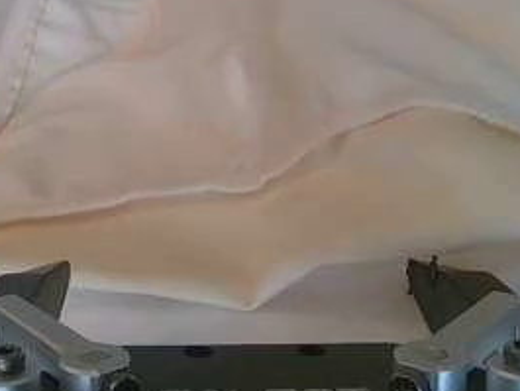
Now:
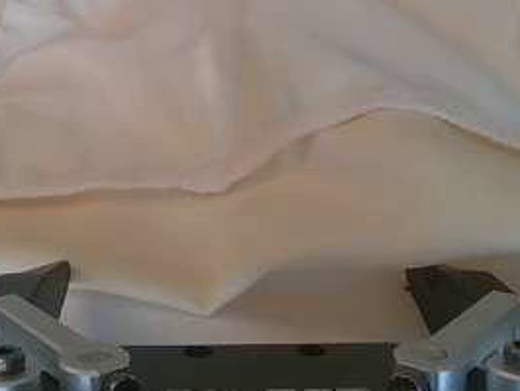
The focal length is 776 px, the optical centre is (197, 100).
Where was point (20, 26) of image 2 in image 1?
[53, 51]
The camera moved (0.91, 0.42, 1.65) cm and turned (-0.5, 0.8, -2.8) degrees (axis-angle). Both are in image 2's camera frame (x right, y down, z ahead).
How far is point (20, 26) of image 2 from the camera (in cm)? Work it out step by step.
In image 1: (53, 51)
Lens distortion: small
Without the rotation = (53, 51) rotated by (0.5, -0.8, 2.8) degrees = (44, 37)
Disparity in x = 44 - 20 = 24 px
Pixels from centre = 44 - 197 = -153 px
Depth = (focal length * move right - pixels from centre * move ahead) / disparity = (776 * 0.91 - (-153) * 1.65) / 24 = (706.16 - (-252.45)) / 24 = 958.61 / 24 = 39.9 cm
